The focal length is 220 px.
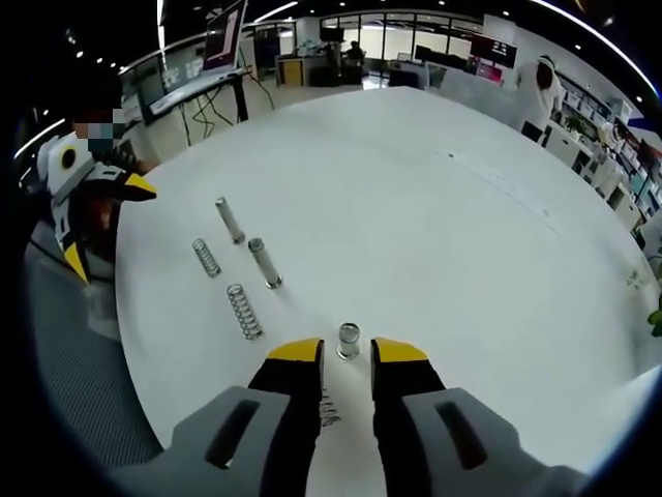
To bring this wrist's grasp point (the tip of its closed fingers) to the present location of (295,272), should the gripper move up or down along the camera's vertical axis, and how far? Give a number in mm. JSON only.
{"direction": "up", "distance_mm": 36}

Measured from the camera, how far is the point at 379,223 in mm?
243

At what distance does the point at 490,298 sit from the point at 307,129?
0.446 m

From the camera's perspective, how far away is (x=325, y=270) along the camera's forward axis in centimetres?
20.5

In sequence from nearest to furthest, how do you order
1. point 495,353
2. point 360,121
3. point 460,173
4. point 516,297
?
point 495,353 → point 516,297 → point 460,173 → point 360,121

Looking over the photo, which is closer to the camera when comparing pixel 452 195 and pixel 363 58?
pixel 452 195

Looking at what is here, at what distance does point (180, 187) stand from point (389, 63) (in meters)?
4.955

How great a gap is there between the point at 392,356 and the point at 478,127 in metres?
0.723

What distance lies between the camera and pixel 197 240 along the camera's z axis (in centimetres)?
22.5

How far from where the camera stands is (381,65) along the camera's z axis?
358.9cm

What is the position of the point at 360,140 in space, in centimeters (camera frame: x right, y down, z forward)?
(4.1, -20.0, 38.4)

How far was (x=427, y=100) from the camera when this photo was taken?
65.1 centimetres

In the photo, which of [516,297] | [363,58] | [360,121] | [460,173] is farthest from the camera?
[363,58]

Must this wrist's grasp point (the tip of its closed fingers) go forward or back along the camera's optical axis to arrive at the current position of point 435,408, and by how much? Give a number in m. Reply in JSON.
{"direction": "back", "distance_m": 0.080}

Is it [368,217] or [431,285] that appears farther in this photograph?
[368,217]

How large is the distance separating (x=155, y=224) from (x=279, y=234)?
227 mm

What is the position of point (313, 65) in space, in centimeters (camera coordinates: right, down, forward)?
(-54.1, -385.9, 352.3)

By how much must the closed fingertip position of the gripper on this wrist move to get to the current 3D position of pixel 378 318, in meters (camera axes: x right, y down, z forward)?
(0.028, -0.001, 0.048)

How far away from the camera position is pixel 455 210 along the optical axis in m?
0.258

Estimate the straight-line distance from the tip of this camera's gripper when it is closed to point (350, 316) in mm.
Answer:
51

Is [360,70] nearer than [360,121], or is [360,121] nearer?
[360,121]

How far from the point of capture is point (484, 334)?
0.155m

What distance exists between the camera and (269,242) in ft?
0.746

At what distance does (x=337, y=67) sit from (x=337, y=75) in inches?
7.10

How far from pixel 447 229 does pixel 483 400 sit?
0.190 meters

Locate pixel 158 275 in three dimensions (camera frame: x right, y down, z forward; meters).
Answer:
(-0.220, 0.037, 0.198)

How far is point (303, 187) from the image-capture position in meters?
0.288
